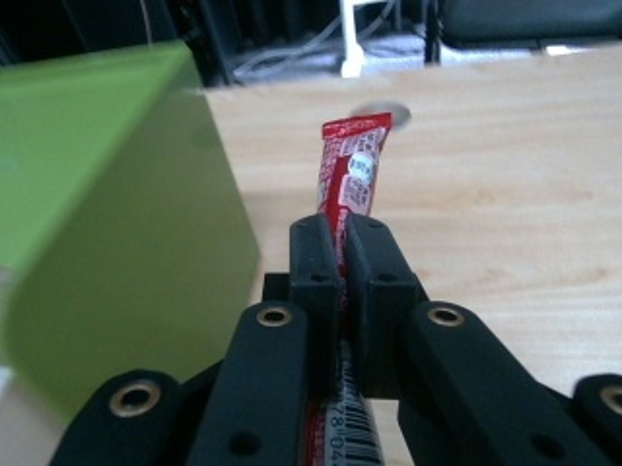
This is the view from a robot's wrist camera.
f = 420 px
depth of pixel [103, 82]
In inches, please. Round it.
Approx. 7 in.
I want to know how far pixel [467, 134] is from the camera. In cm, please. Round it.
Approx. 31 cm.
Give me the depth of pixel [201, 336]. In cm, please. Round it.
Approx. 17 cm.
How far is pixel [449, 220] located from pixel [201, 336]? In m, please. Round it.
Approx. 0.16 m.
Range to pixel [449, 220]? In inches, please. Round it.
Approx. 10 in.
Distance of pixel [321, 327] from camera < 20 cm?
Yes.
